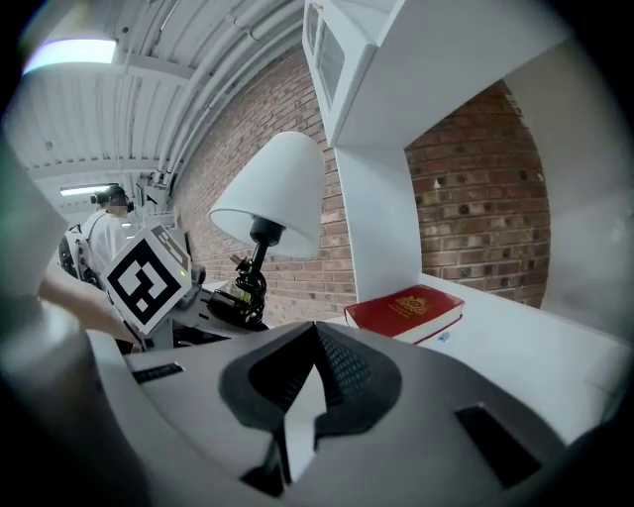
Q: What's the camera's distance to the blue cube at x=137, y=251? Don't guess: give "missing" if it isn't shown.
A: missing
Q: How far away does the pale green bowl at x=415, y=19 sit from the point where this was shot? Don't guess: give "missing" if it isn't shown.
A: missing
